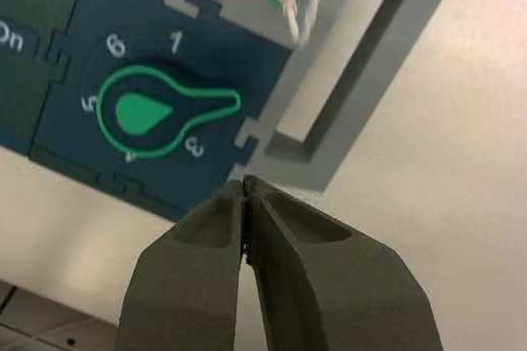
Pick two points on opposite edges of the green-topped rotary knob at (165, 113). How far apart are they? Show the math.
Actual size: about 3.8 cm
Endpoints: (153, 158), (175, 79)
Apparent size = sqrt((175 - 153)^2 + (158 - 79)^2) = 82 px
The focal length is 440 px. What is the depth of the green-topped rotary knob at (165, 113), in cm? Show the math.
Depth = focal length * actual size / apparent size = 440 * 3.8 / 82 = 20.4 cm
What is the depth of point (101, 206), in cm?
33.4
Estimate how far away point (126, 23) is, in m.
0.198
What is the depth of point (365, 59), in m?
0.198
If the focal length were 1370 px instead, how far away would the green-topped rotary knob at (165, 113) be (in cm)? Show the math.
Depth = focal length * actual size / apparent size = 1370 * 3.8 / 82 = 63.5 cm
